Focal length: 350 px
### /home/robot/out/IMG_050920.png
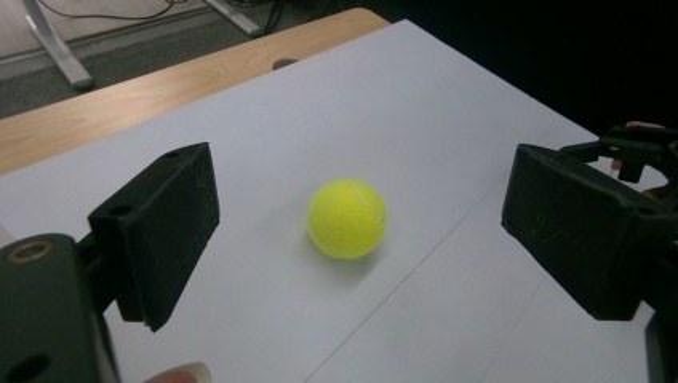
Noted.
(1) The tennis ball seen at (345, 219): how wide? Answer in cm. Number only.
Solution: 6.3
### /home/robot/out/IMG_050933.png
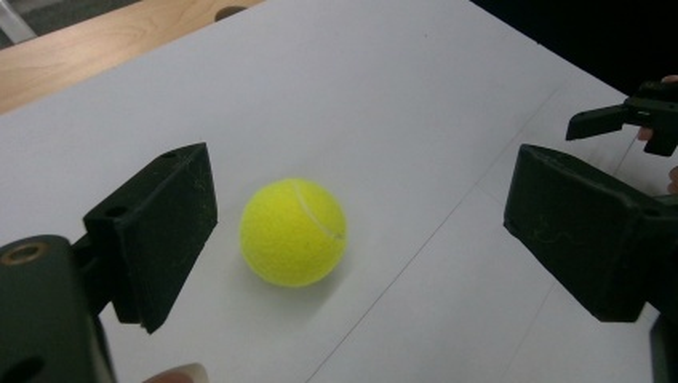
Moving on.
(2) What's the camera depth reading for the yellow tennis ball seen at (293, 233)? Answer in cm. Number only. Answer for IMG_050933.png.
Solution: 18.7
